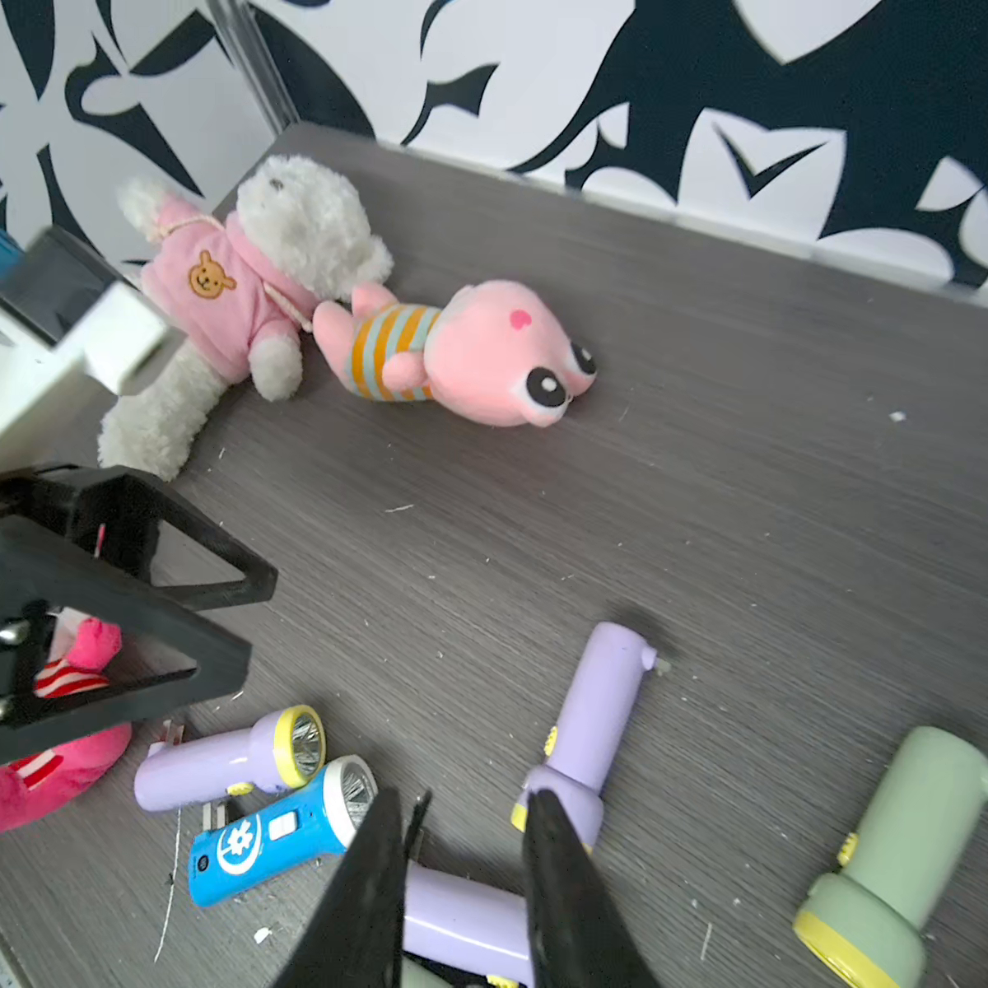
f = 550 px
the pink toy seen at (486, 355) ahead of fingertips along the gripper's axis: 12.1 inches
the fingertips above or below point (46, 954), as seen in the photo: above
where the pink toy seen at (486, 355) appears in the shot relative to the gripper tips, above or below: above
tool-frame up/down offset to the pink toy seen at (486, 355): 0.1 inches up
